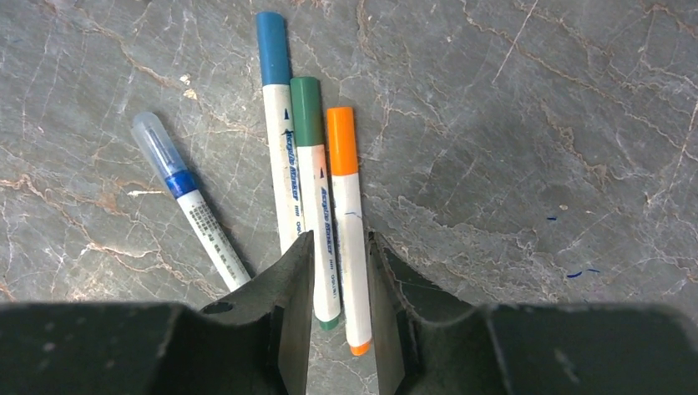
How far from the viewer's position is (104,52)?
0.558ft

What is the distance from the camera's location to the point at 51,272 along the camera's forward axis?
0.646 feet

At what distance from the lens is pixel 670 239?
0.170 meters

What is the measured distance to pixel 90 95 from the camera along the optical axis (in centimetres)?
17.5

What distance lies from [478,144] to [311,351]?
0.138 metres

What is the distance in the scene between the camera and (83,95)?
17.5 centimetres

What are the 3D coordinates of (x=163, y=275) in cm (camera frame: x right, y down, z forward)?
(-10.0, 4.2, 19.2)

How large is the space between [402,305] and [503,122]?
4.76 inches

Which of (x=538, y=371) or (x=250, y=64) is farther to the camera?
(x=250, y=64)

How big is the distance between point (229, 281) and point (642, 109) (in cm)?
20.6

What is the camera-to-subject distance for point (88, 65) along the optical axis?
172 millimetres

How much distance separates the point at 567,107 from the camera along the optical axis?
161 millimetres

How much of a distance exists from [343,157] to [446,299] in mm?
96

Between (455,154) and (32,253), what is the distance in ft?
0.758

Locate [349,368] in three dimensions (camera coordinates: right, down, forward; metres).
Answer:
(0.000, 0.093, 0.195)

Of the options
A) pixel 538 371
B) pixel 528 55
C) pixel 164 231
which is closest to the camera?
pixel 538 371

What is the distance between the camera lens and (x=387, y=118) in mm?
167

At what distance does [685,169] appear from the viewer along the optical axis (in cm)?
16.3

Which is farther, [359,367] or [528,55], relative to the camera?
[359,367]

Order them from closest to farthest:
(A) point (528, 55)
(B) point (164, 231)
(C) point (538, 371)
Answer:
(C) point (538, 371) → (A) point (528, 55) → (B) point (164, 231)

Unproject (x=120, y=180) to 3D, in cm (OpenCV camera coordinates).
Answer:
(-11.7, -0.9, 18.3)

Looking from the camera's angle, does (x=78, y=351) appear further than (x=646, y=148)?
No

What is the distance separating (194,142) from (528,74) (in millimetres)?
158
